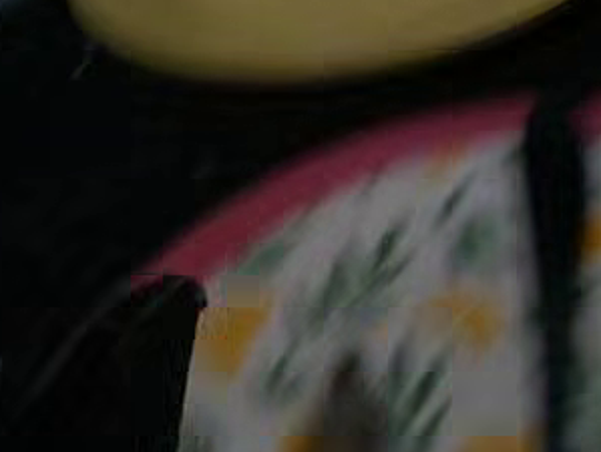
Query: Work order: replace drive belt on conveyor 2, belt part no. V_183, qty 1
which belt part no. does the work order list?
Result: V_183
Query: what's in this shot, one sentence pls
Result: A dark, blurry close-up of a white item with a leafy green and orange pattern and a curved pink edge, with part of a yellow rounded object above it.
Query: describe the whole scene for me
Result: The view is dim and blurry, with a mostly black background. A white item printed with green leaf shapes and orange patches fills the lower right, edged by a curved pinkish-red band and crossed by a dark vertical strip. A yellow rounded shape is cut off at the top, and a dark shape sits at the lower left.
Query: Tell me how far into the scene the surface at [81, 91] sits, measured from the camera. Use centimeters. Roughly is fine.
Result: 28
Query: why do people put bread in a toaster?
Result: To make it warm, brown and crisp.
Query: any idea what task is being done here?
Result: Unclear, too blurry and close to tell
